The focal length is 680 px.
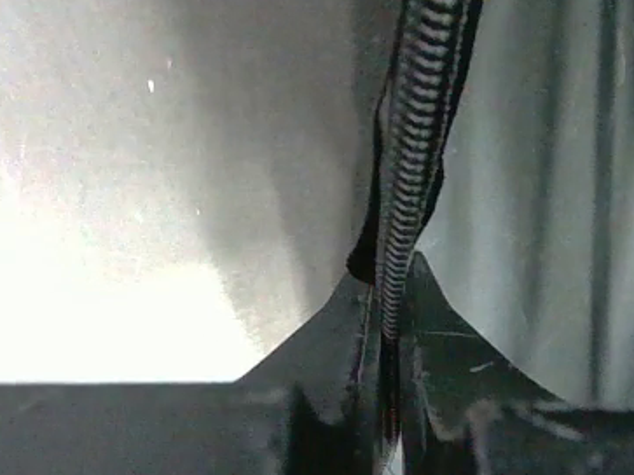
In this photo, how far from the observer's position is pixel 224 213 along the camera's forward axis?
15.3 centimetres

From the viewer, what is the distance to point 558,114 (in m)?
0.169

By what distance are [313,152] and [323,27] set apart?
28mm

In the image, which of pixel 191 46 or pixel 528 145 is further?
pixel 528 145

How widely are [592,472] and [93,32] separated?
121 millimetres

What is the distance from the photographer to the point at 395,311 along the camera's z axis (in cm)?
10.8

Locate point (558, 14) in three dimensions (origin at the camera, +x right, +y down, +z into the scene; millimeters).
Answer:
(58, -54, 156)

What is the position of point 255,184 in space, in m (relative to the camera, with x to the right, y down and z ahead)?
(-0.013, -0.012, 0.153)

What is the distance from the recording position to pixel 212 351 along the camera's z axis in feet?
0.554

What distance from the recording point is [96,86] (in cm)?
13.2

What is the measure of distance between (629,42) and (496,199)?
54mm

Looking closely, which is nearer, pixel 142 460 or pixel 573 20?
pixel 142 460

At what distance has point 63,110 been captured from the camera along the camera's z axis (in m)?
0.132

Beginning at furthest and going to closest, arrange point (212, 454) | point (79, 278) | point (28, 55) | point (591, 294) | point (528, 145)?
point (591, 294), point (528, 145), point (79, 278), point (28, 55), point (212, 454)

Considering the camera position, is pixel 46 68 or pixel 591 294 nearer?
pixel 46 68

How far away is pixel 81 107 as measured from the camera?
133mm

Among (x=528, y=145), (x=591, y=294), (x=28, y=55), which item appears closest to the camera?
(x=28, y=55)

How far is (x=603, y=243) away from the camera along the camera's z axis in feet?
0.632

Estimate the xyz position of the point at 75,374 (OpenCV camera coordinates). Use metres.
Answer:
(-0.053, 0.030, 0.159)

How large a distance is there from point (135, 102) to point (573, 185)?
0.379 feet

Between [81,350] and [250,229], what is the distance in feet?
0.147

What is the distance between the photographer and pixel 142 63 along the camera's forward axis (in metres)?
0.133
